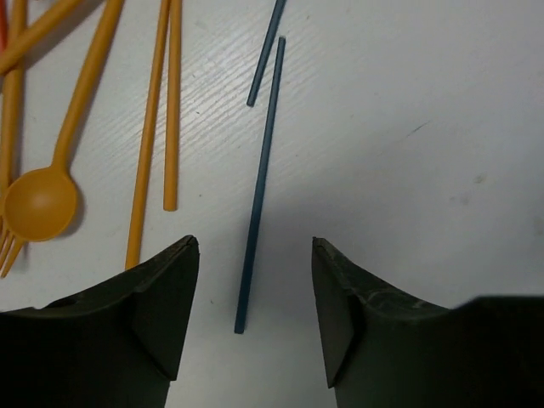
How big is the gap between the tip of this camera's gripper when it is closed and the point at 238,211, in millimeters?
65

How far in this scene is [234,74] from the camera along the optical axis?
19.7 cm

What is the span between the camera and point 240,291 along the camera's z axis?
221 millimetres

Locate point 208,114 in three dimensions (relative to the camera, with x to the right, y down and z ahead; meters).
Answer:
(-0.034, -0.056, 0.201)

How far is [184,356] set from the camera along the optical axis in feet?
0.754

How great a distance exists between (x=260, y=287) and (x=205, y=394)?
0.091 meters

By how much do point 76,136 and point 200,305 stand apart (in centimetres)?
13.2

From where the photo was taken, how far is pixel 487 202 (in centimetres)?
21.2

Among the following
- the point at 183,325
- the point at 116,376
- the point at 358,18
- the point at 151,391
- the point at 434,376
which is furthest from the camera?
the point at 358,18

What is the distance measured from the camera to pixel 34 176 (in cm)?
19.9

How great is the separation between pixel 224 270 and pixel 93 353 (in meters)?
0.157

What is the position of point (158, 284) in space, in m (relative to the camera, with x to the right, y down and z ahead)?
(-0.031, 0.023, 0.098)

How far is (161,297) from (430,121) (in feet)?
0.606

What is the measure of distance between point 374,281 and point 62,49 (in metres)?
0.213

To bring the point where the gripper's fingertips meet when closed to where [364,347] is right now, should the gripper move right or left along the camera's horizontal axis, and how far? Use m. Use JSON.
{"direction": "right", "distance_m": 0.026}

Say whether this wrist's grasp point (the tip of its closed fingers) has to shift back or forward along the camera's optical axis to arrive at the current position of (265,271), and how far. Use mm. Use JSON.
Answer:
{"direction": "forward", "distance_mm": 70}

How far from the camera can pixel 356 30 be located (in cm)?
19.3

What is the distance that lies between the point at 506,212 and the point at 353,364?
193mm

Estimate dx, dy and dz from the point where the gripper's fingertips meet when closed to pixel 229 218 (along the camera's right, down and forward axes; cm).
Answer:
(-1.7, -1.0, 6.3)

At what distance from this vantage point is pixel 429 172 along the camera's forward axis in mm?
208

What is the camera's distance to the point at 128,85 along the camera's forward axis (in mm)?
197

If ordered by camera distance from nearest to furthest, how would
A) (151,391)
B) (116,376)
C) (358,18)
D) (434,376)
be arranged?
(434,376), (116,376), (151,391), (358,18)

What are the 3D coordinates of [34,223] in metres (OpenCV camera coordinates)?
(-0.140, 0.010, 0.200)

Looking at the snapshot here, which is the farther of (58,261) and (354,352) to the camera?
(58,261)

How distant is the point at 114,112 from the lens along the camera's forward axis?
0.657 feet

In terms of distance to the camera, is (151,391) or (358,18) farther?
(358,18)

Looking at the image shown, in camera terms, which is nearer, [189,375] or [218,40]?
[218,40]
